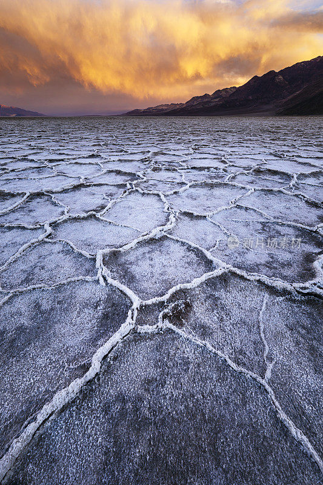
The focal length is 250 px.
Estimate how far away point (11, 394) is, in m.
2.355
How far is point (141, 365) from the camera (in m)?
2.385
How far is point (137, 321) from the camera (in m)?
2.441
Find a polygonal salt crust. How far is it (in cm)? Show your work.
Location: (157, 267)
Edges: (108, 269), (211, 262)
Size in pixels = √((211 − 108)² + (269 − 262)²) = 103 px
True size ≈ 105.0 cm
Distance = focal length × true size / size in pixels = 250 × 105.0 / 103 = 254.9 cm
